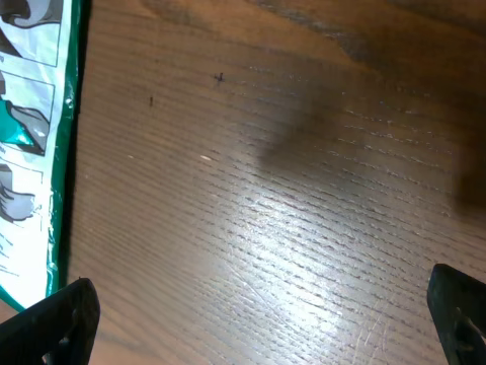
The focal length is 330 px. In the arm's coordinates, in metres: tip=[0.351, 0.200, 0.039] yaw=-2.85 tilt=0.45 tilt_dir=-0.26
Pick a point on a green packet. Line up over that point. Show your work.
Green packet: pixel (6, 47)
Going straight down, the gripper lands at: (299, 242)
Error right in the image ~ -0.145 m
Error up in the image ~ 0.084 m
Image right, in the arm's axes = (cos(yaw), sin(yaw)) = (cos(-2.85), sin(-2.85)) = (-0.958, -0.287)
Image up, in the arm's axes = (-sin(yaw), cos(yaw)) = (0.287, -0.958)
Move = error right * image right + error up * image up = -0.145 * (-0.958, -0.287) + 0.084 * (0.287, -0.958) = (0.163, -0.039) m
Target = tip + move = (0.351, 0.200) + (0.163, -0.039) = (0.514, 0.161) m
Distance to move = sqrt(0.163**2 + (-0.039)**2) = 0.168 m
Already lined up (within 0.02 m)? 0.168 >= 0.02, so no
